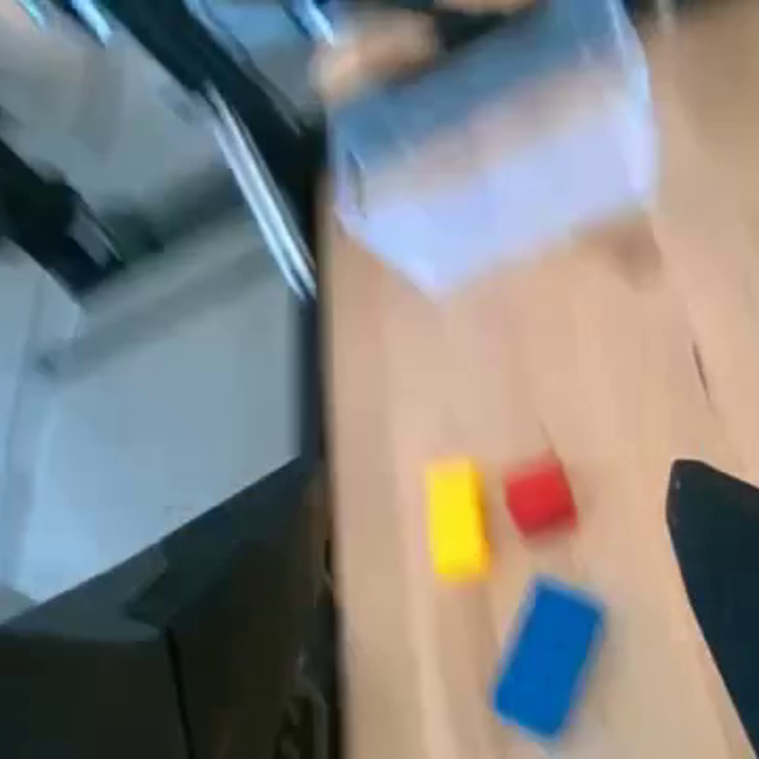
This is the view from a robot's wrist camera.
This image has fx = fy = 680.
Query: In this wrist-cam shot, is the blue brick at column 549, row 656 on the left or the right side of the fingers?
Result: right
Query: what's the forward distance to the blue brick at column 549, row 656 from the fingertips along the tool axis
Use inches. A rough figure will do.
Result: Around 6 inches to go.
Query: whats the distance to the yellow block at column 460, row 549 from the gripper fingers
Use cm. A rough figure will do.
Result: approx 25 centimeters
